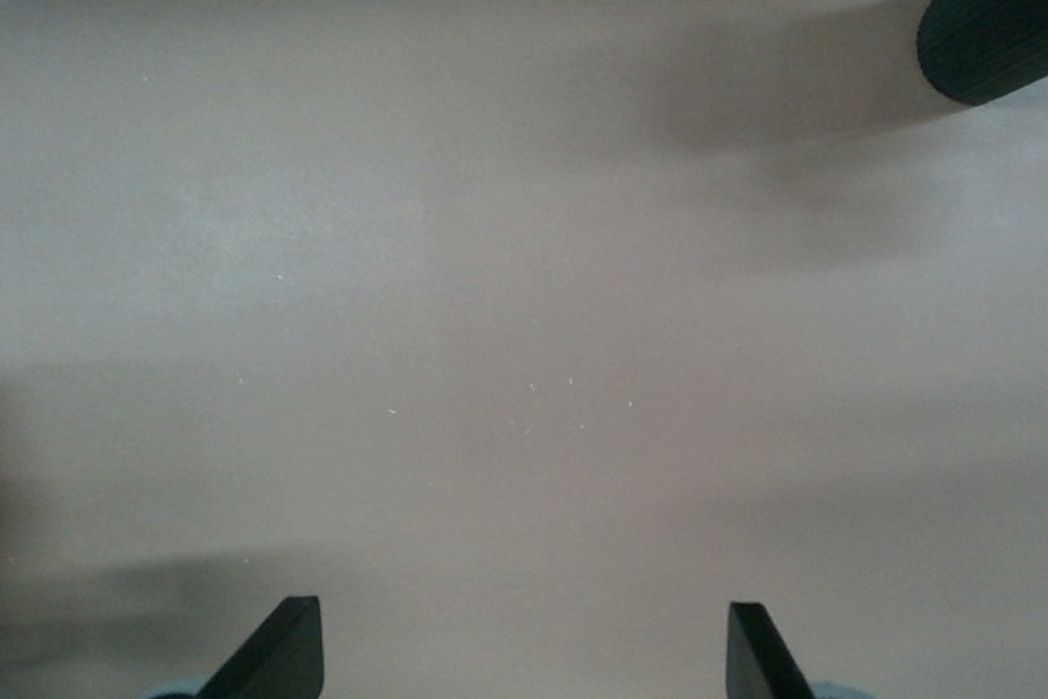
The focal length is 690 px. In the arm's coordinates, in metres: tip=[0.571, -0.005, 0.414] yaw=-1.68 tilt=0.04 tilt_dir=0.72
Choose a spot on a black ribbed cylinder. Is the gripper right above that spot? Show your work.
Black ribbed cylinder: at (1043, 2)
Going straight down, the gripper lands at: (574, 395)
Offset right in the image ≈ 0.276 m
Offset up in the image ≈ 0.243 m
Image right, in the arm's axes = (cos(yaw), sin(yaw)) = (cos(-1.68), sin(-1.68)) = (-0.109, -0.994)
Image up, in the arm's axes = (-sin(yaw), cos(yaw)) = (0.994, -0.109)
Move = offset right * image right + offset up * image up = 0.276 * (-0.109, -0.994) + 0.243 * (0.994, -0.109) = (0.211, -0.301) m
Goal = tip + move = (0.571, -0.005) + (0.211, -0.301) = (0.782, -0.306) m
Distance to move = sqrt(0.211^2 + (-0.301)^2) = 0.368 m
Lined up (within 0.02 m)? 0.368 >= 0.02, so no
